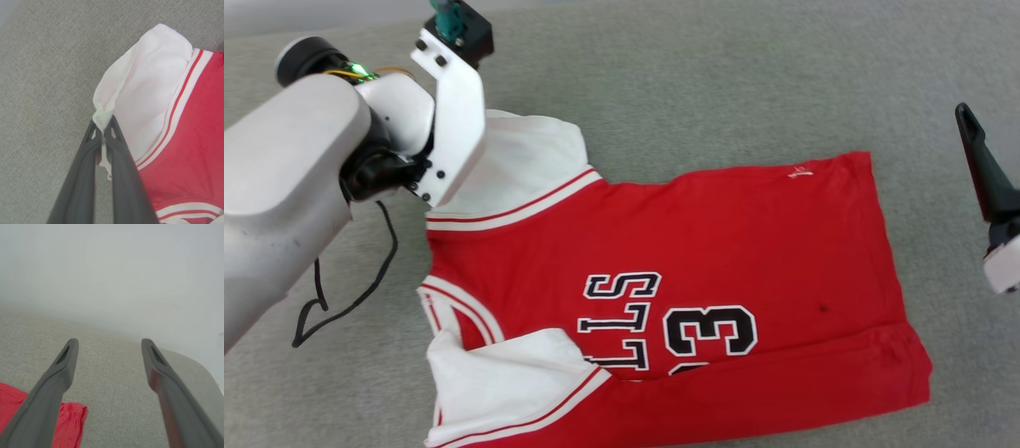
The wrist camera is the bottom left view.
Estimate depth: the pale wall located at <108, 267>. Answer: It's about 0.46 metres away.
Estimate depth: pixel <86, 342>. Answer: It's about 0.38 metres away.
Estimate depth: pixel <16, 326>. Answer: It's about 0.36 metres away.
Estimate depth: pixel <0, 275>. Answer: It's about 0.52 metres away.
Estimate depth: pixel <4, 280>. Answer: It's about 0.53 metres away.
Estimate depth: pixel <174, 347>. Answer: It's about 0.61 metres away.
